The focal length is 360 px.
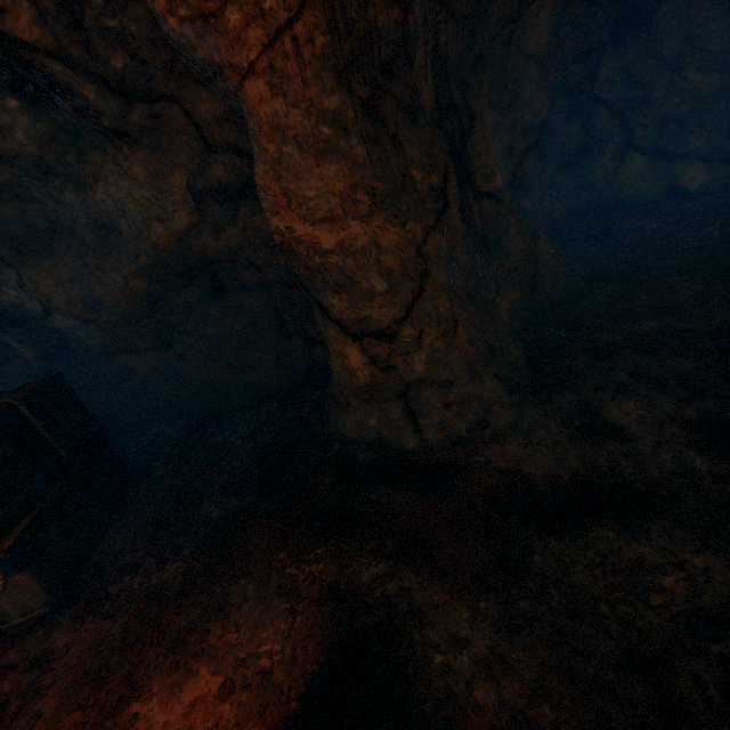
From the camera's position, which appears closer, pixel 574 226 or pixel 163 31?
pixel 163 31

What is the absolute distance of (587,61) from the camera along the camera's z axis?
24.8ft

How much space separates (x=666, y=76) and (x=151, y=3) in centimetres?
961

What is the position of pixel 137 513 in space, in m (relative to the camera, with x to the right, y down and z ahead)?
(-2.63, 1.72, 4.22)

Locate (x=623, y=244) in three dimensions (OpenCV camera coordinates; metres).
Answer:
(4.76, -2.22, 6.73)

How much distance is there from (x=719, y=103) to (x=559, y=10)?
4.40 metres

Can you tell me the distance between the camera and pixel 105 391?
656 centimetres

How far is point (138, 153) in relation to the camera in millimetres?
4359

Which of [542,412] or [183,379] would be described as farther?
[183,379]

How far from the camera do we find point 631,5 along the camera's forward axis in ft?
21.8

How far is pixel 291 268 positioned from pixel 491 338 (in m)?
2.28

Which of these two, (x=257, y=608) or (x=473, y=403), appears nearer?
(x=257, y=608)

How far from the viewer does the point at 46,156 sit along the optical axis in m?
4.61

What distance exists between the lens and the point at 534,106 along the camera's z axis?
23.0 feet

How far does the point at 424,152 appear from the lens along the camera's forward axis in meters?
3.71

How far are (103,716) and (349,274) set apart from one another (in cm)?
366

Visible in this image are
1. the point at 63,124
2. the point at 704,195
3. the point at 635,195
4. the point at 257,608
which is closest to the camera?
the point at 257,608

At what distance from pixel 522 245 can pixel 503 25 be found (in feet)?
9.51

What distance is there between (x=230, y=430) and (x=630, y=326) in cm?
551

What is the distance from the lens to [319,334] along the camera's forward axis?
546 cm

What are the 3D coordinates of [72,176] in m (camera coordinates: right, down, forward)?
(-3.93, -2.54, 4.90)

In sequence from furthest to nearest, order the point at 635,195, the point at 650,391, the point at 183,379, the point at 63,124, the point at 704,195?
the point at 635,195, the point at 704,195, the point at 183,379, the point at 63,124, the point at 650,391

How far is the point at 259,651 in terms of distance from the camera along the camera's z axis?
7.98 feet
